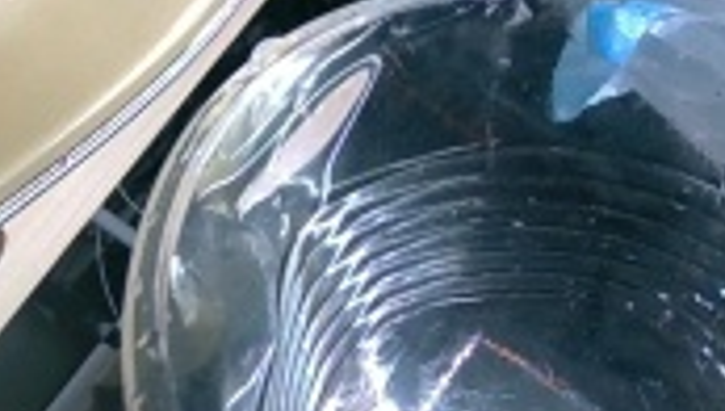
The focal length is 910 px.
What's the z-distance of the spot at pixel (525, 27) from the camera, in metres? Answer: 0.120
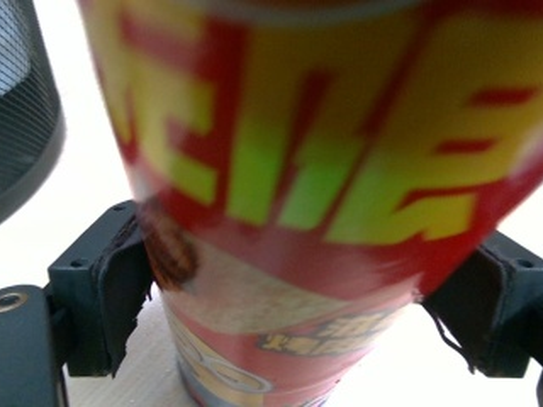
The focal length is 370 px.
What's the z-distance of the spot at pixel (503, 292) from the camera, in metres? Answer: 0.073
